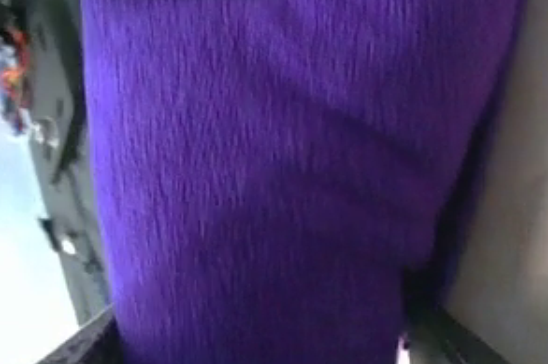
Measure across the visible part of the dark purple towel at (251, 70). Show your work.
Physical size ≈ 5.7 cm
Endpoints: (86, 33), (475, 121)
Size in pixels = √((475 − 86)² + (121 − 33)²) = 399 px
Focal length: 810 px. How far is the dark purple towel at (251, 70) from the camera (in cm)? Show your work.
Depth = focal length × physical size / size in pixels = 810 × 5.7 / 399 = 11.6 cm
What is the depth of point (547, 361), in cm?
13.0
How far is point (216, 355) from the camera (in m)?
0.121
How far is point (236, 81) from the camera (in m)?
0.108
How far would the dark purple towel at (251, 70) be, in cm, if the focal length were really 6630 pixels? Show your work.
Depth = focal length × physical size / size in pixels = 6630 × 5.7 / 399 = 94.7 cm
